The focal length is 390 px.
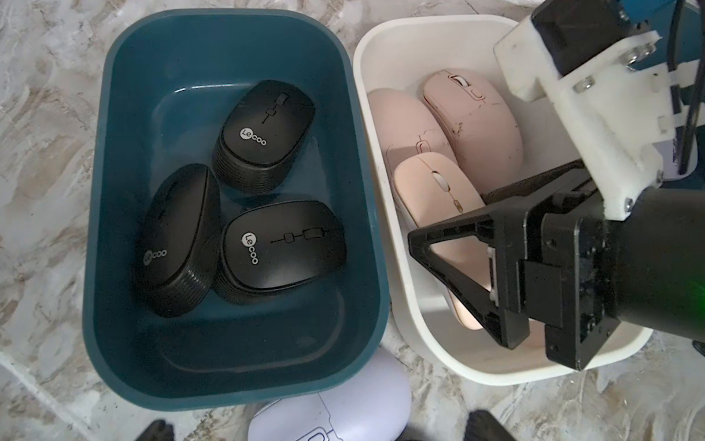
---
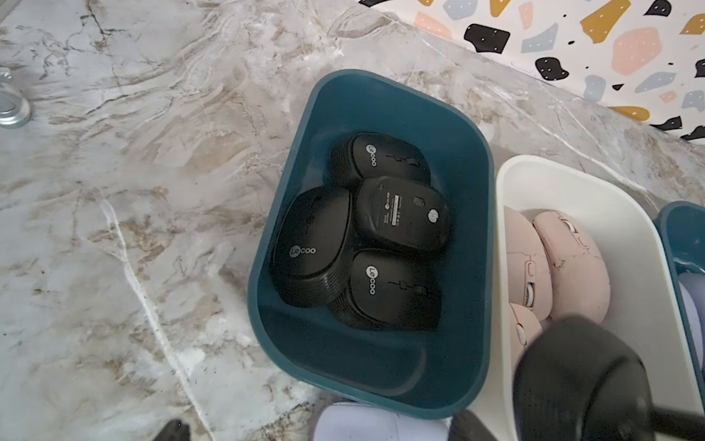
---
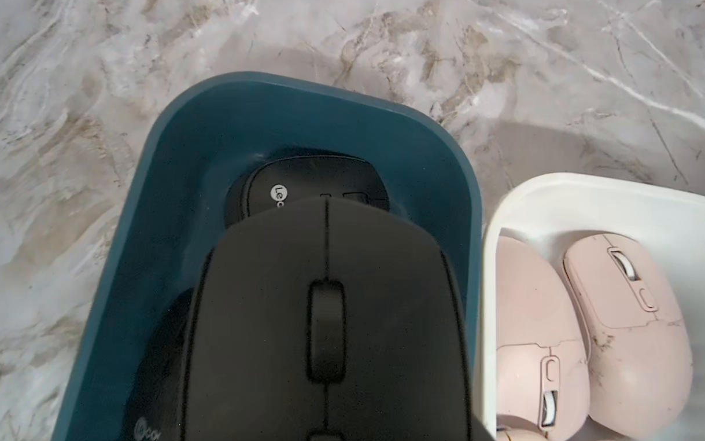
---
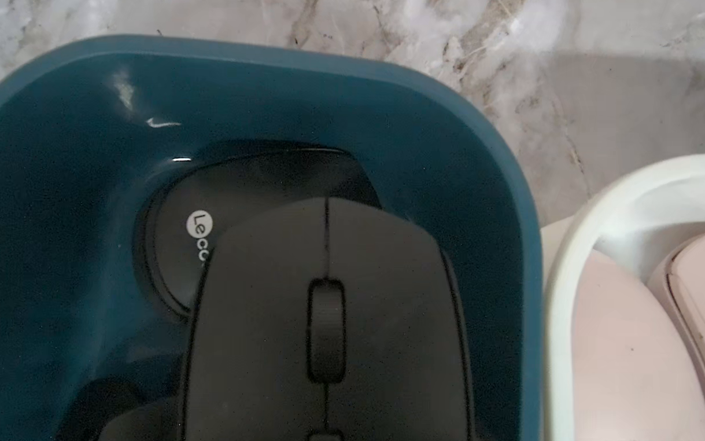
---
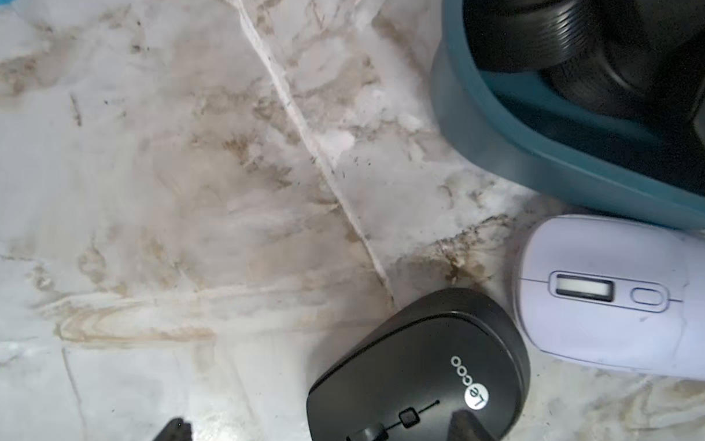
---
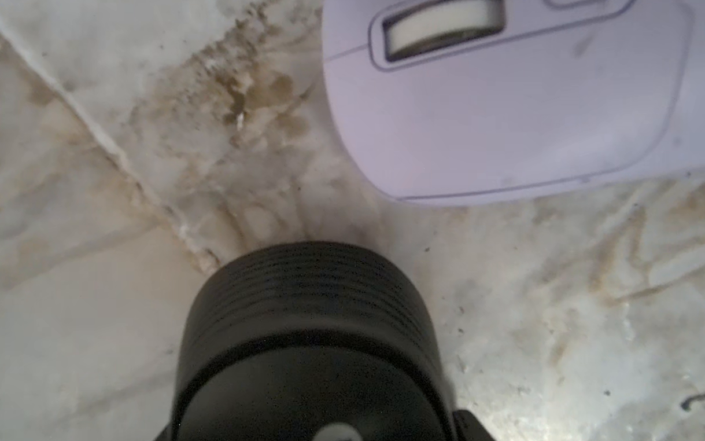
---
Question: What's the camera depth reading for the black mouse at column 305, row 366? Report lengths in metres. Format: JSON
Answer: {"result_m": 0.068}

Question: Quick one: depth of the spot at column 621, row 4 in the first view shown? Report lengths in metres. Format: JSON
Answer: {"result_m": 0.160}

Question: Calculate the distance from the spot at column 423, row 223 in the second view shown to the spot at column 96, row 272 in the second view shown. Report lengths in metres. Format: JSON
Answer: {"result_m": 0.252}

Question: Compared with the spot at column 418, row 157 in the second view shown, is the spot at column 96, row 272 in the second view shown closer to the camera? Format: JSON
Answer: {"result": true}

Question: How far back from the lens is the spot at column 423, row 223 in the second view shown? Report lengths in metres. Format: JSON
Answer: {"result_m": 0.328}

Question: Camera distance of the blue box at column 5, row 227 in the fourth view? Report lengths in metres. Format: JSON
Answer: {"result_m": 0.110}

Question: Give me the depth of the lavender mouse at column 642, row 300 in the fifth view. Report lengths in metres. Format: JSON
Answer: {"result_m": 0.160}

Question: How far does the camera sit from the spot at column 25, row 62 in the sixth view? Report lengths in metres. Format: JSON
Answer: {"result_m": 0.090}

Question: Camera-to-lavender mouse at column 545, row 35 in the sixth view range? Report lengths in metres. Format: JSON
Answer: {"result_m": 0.062}

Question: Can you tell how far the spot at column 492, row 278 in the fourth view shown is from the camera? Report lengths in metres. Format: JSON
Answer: {"result_m": 0.119}

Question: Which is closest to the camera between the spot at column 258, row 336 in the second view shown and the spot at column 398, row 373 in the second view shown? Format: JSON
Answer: {"result": "spot at column 258, row 336 in the second view shown"}

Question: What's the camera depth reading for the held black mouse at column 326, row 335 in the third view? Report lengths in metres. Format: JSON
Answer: {"result_m": 0.073}

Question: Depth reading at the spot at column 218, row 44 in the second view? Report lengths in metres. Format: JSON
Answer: {"result_m": 0.384}

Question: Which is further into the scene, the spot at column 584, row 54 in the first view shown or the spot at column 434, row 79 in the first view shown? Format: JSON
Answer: {"result": "spot at column 434, row 79 in the first view shown"}

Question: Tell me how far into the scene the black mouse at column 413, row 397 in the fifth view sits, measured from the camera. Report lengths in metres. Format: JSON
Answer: {"result_m": 0.156}

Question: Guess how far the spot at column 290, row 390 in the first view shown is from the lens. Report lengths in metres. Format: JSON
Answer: {"result_m": 0.197}

